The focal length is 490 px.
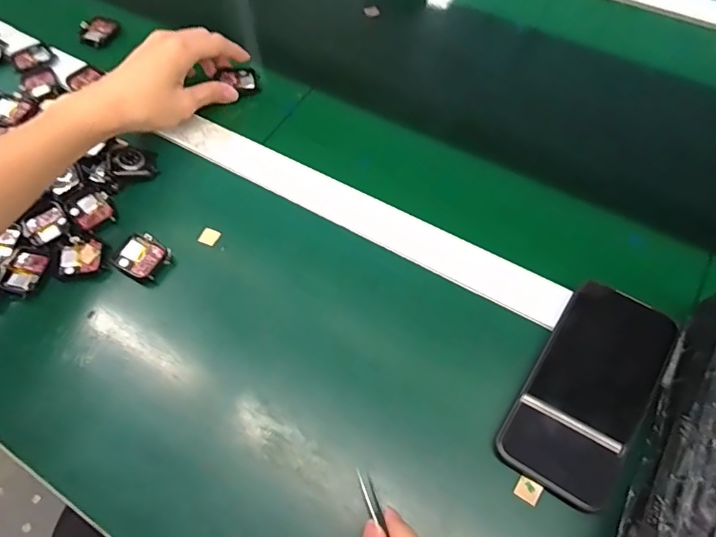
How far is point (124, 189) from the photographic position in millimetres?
469

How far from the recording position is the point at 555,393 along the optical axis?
0.357 m

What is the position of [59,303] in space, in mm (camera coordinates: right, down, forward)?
(-256, 30, 410)

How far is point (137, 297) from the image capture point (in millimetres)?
413

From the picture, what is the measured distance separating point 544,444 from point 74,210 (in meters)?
0.444

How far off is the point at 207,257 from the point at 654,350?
0.366 m

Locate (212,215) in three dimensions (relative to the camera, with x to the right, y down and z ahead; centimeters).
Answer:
(-13.5, -4.8, 45.3)

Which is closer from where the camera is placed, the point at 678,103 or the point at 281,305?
the point at 281,305

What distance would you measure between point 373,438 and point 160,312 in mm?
205

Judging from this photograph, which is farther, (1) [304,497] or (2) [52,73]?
(2) [52,73]

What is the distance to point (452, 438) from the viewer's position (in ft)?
1.174

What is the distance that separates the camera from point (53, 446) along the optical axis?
34.8cm

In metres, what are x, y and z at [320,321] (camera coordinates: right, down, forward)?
(-0.031, 0.044, 0.402)

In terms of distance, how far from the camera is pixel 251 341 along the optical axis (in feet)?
1.295

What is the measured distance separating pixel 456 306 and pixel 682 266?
0.704 feet

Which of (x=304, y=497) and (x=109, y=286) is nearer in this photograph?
(x=304, y=497)

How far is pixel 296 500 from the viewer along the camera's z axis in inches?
13.32

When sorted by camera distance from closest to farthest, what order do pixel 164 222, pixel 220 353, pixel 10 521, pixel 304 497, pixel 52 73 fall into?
pixel 304 497 → pixel 220 353 → pixel 164 222 → pixel 52 73 → pixel 10 521

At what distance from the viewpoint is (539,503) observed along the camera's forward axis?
332 mm

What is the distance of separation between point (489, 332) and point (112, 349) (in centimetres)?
30.6

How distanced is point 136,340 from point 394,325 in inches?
8.36

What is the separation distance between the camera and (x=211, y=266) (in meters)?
0.428

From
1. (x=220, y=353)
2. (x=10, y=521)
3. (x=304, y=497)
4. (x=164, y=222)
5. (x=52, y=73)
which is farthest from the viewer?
(x=10, y=521)
